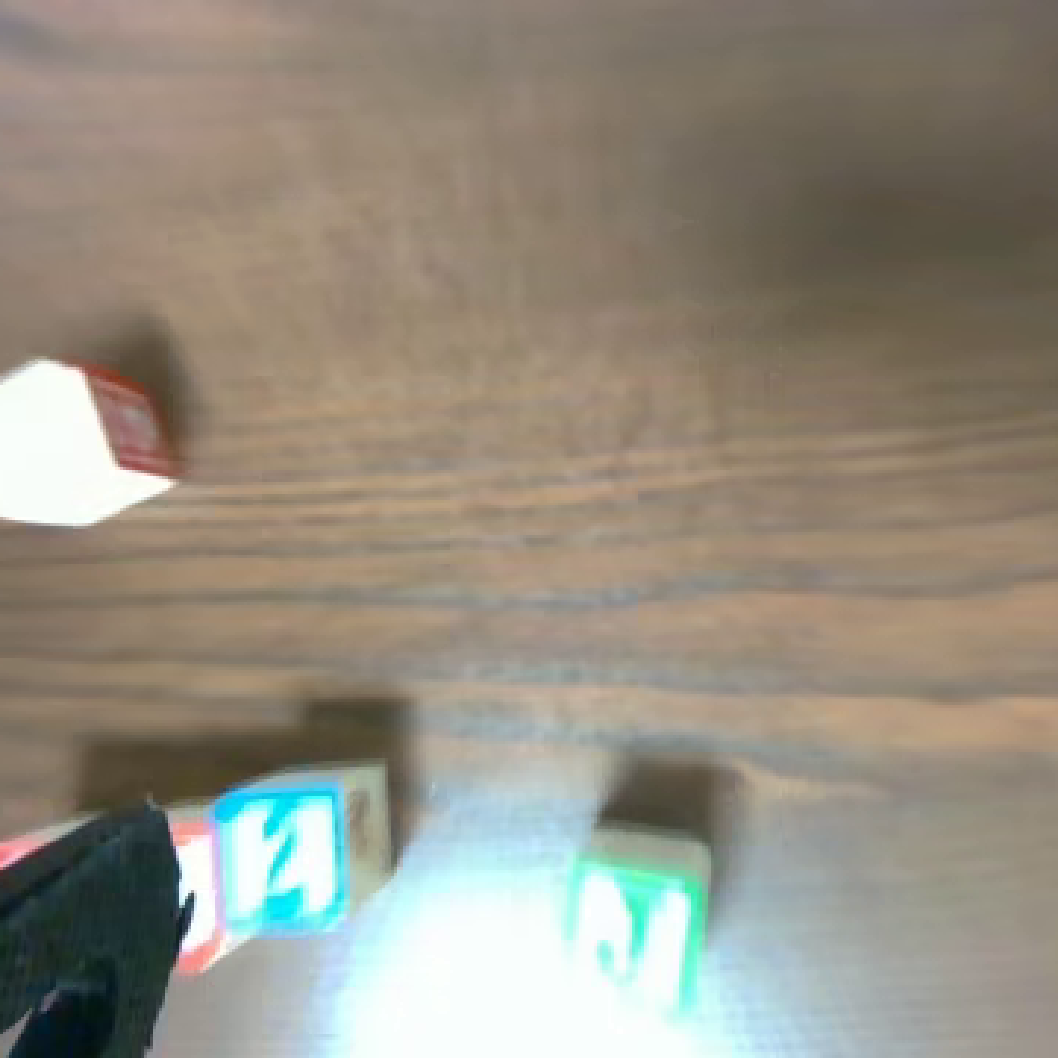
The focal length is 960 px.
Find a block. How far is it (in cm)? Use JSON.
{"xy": [60, 445], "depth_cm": 23.0}
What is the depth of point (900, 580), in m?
0.235
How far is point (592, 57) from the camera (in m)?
0.254
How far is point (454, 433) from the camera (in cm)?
25.1
